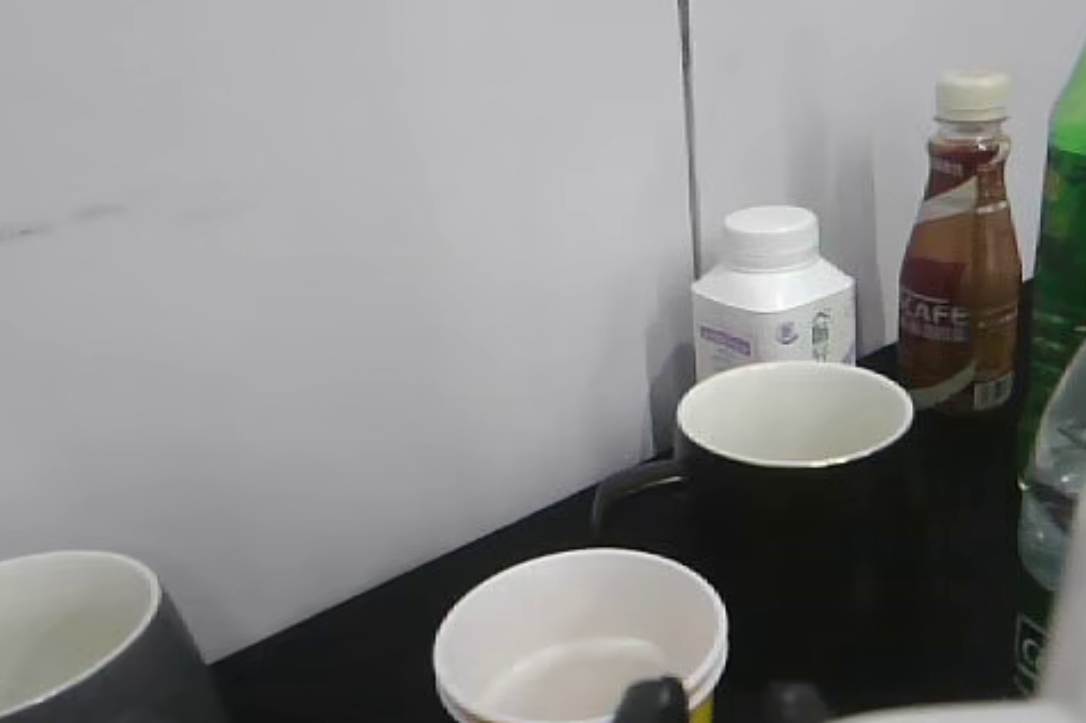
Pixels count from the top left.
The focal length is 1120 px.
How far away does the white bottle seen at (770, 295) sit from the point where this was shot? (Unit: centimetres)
41.4 cm
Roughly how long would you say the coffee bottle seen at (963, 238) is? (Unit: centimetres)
13.8 cm
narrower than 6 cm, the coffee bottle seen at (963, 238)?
yes
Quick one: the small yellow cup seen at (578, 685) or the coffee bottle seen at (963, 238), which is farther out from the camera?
the coffee bottle
